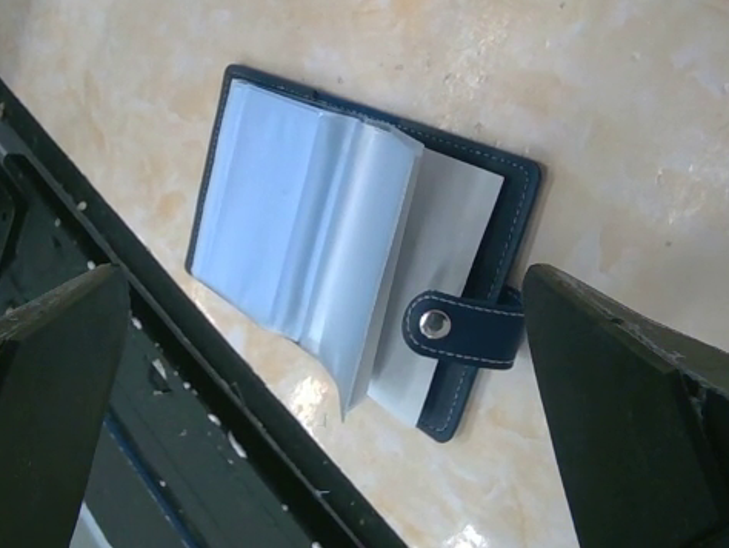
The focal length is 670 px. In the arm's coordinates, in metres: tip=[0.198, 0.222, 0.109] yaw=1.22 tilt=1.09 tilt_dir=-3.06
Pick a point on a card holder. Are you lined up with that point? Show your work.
Card holder: at (474, 347)
Going straight down, the gripper lands at: (498, 263)
Error right in the image ≈ -0.001 m
Error up in the image ≈ -0.026 m
Image right, in the arm's axes = (cos(yaw), sin(yaw)) = (cos(1.22), sin(1.22)) = (0.344, 0.939)
Image up, in the arm's axes = (-sin(yaw), cos(yaw)) = (-0.939, 0.344)
Move = error right * image right + error up * image up = -0.001 * (0.344, 0.939) + (-0.026) * (-0.939, 0.344) = (0.024, -0.010) m
Goal = tip + move = (0.198, 0.222) + (0.024, -0.010) = (0.222, 0.212) m
Length of the move = sqrt(0.024^2 + (-0.010)^2) = 0.026 m
Lined up (within 0.02 m)? 0.026 >= 0.02, so no
